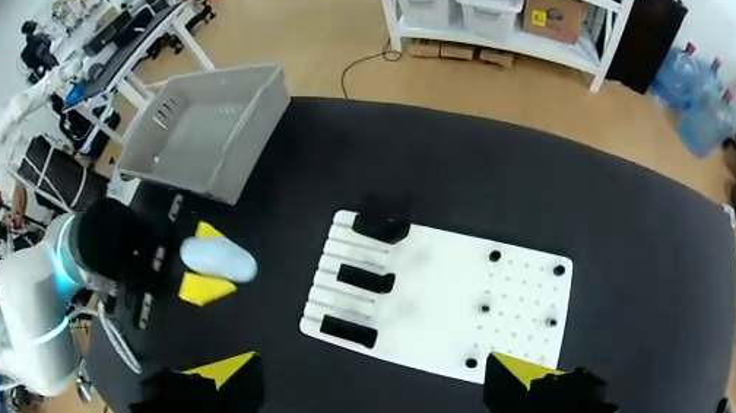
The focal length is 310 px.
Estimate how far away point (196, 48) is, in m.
1.310
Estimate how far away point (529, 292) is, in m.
0.316
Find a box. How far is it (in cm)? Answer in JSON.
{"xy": [203, 129], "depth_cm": 51.2}
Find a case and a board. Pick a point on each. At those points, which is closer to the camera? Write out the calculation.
Case: at (219, 261), depth ≈ 19.4 cm
Board: at (447, 291), depth ≈ 33.3 cm
Comparison: 19.4 < 33.3
Answer: case
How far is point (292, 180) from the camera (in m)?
0.424
